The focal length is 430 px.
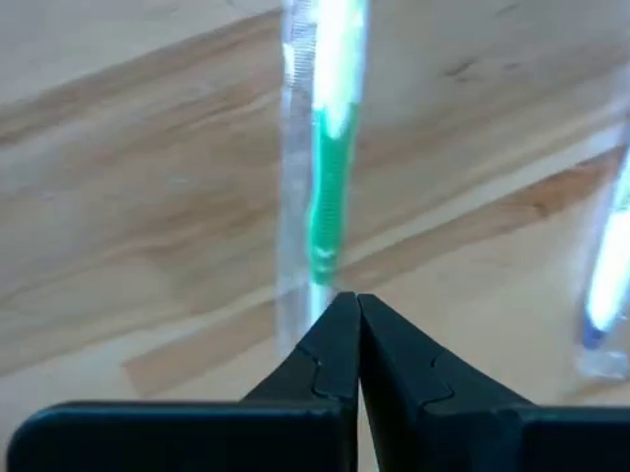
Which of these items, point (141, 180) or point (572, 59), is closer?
point (141, 180)

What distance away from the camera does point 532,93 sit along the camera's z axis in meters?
0.155

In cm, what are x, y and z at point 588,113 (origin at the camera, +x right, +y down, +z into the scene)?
(10.5, -4.7, 16.2)

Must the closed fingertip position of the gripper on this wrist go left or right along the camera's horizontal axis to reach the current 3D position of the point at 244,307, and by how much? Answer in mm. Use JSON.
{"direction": "left", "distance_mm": 35}

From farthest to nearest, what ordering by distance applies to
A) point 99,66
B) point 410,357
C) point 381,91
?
1. point 381,91
2. point 99,66
3. point 410,357

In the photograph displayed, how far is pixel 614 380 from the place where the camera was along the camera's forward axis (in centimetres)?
20.0

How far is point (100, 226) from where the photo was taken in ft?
0.436

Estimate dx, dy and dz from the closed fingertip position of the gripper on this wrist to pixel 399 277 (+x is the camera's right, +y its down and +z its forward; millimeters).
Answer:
(22, -4, 52)

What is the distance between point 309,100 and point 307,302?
7.0cm

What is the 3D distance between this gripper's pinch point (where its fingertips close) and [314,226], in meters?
0.047

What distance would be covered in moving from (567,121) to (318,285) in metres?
0.113

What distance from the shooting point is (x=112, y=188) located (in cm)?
13.1

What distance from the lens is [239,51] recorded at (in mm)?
130

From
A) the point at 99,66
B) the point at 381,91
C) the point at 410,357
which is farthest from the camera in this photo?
the point at 381,91

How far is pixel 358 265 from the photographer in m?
0.156

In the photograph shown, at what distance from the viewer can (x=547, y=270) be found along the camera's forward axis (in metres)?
0.176

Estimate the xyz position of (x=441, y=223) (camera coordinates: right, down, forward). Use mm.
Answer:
(47, -5, 160)

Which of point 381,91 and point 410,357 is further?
point 381,91

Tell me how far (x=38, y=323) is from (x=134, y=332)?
2.9 cm

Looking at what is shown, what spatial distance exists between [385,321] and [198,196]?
0.080m

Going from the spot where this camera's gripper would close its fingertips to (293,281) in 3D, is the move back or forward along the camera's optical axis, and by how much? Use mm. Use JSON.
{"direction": "forward", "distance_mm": 42}

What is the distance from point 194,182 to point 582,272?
0.162 m

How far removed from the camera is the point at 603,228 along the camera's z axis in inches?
6.92

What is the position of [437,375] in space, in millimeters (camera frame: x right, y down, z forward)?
(18, 21, 63)

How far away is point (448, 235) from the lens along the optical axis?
0.162m

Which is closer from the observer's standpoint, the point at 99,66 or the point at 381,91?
the point at 99,66

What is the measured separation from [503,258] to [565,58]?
7.7cm
